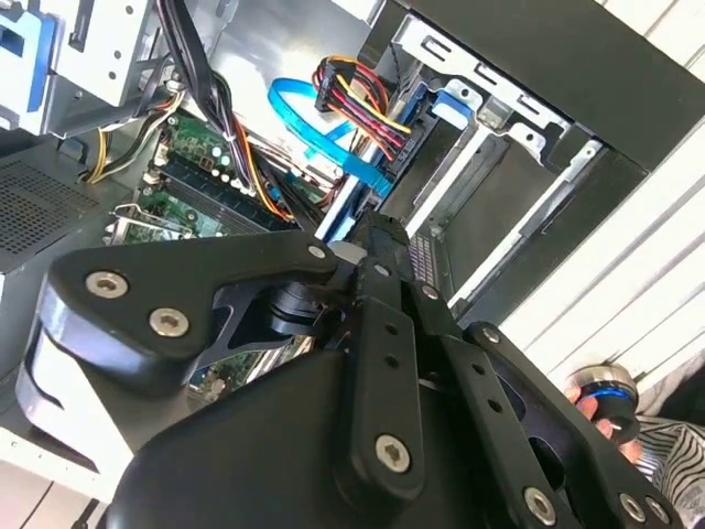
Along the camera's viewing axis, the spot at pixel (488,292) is 22 cm out.
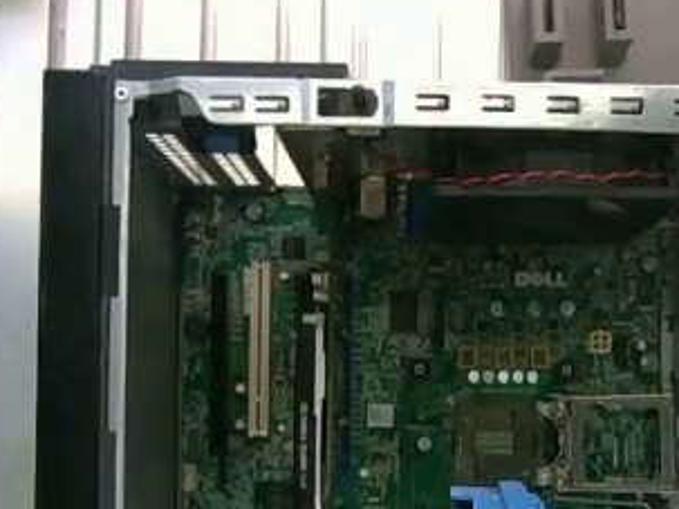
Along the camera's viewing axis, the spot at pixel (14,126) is 51 cm out.
